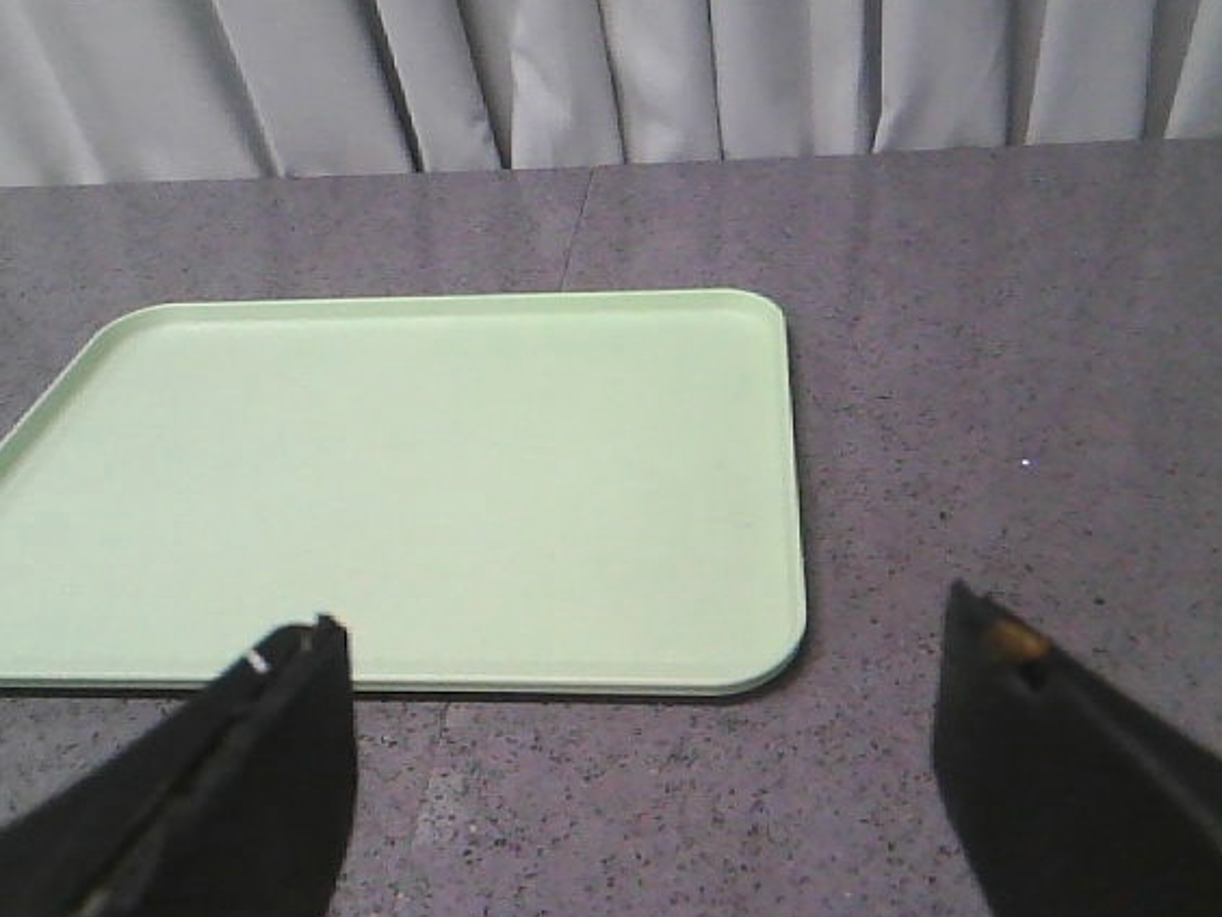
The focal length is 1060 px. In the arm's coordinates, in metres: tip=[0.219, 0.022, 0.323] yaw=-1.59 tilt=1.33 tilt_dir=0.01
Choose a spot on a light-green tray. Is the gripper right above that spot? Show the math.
Light-green tray: at (534, 491)
Going straight down, the gripper lands: below the image
Gap right in the image ≈ -0.065 m
Gap up in the image ≈ 0.284 m
Image right, in the arm's axes = (cos(yaw), sin(yaw)) = (cos(-1.59), sin(-1.59)) = (-0.019, -1.000)
Image up, in the arm's axes = (-sin(yaw), cos(yaw)) = (1.000, -0.019)
Move = gap right · image right + gap up · image up = -0.065 · (-0.019, -1.000) + 0.284 · (1.000, -0.019) = (0.285, 0.060) m
Target = tip + move = (0.219, 0.022) + (0.285, 0.060) = (0.504, 0.082) m
Length of the move = √(0.285² + 0.060²) = 0.291 m
Lined up (within 0.02 m)? 0.291 ≥ 0.02, so no
